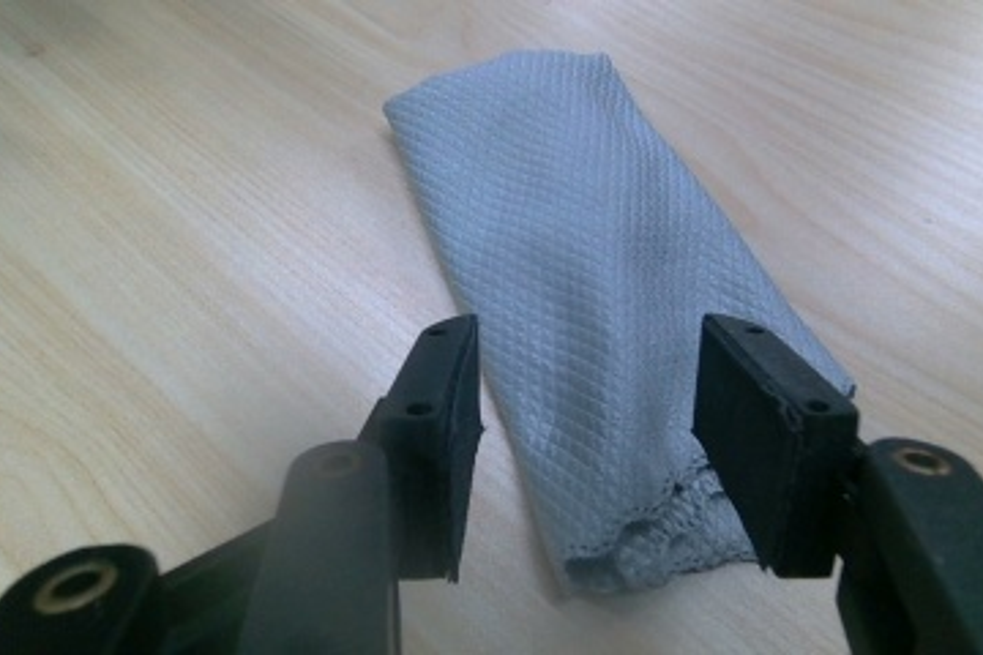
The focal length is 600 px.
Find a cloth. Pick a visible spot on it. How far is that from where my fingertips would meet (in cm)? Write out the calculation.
Where the fingertips would meet: pixel (584, 361), depth ≈ 11.2 cm
Cloth: pixel (602, 274), depth ≈ 13.3 cm
Forward = object depth - fingertip depth = 13.3 - 11.2 = 2.1 cm
Right of the fingertips ≈ 0.6 cm
Down from the fingertips ≈ -1.8 cm
Straight-line distance = sqrt(forward^2 + right^2 + down^2) = sqrt(2.1^2 + 0.6^2 + (-1.8)^2) = 2.8 cm
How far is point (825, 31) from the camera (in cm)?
21.1
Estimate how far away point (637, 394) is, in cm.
11.9
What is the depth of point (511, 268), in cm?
13.9
